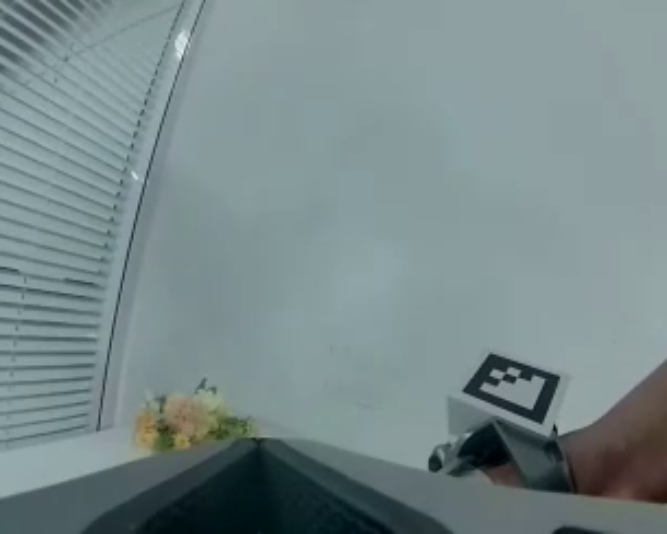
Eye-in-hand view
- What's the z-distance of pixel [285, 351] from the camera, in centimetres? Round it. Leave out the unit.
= 58
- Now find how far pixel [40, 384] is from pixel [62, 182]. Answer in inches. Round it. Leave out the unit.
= 12
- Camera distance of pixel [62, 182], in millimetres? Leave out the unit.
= 369
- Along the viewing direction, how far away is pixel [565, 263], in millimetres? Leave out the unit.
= 545
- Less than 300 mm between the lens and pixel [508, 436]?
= Yes
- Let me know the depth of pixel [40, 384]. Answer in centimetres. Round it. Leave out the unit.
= 35
